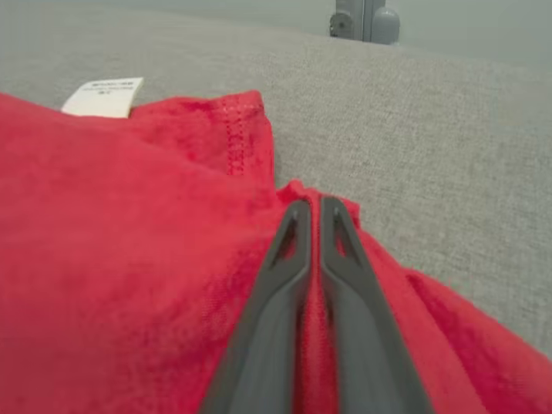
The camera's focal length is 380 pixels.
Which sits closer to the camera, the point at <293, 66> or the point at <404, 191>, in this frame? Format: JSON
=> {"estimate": "point at <404, 191>"}
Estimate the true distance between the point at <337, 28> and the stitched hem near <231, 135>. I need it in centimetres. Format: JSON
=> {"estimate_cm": 45.9}
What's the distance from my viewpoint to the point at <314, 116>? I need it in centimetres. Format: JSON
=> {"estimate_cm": 18.5}
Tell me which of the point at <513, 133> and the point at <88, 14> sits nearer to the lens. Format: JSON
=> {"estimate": "point at <513, 133>"}
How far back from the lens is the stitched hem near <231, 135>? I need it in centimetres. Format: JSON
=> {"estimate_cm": 15.1}
